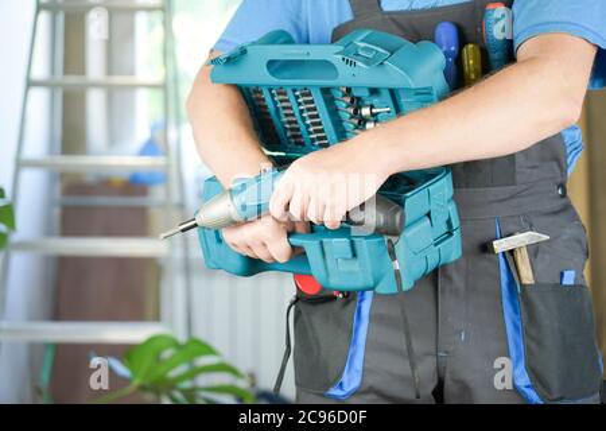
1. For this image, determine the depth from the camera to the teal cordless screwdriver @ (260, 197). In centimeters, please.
151.1
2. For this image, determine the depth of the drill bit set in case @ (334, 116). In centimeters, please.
158.5
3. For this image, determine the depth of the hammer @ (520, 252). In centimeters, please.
162.7
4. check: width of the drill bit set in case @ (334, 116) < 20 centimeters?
No
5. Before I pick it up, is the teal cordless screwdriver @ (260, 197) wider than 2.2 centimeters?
Yes
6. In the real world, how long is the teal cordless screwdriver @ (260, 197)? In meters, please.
0.279
